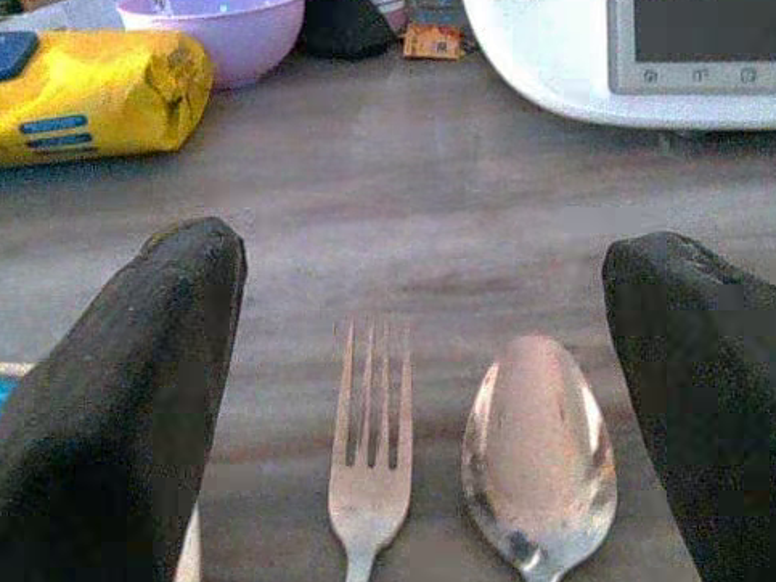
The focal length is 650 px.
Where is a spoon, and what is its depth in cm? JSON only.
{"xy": [539, 465], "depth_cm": 17.6}
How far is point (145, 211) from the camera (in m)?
0.331
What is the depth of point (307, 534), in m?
0.171
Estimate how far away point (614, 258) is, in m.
0.102
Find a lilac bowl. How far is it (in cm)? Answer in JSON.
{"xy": [246, 16], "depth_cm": 43.7}
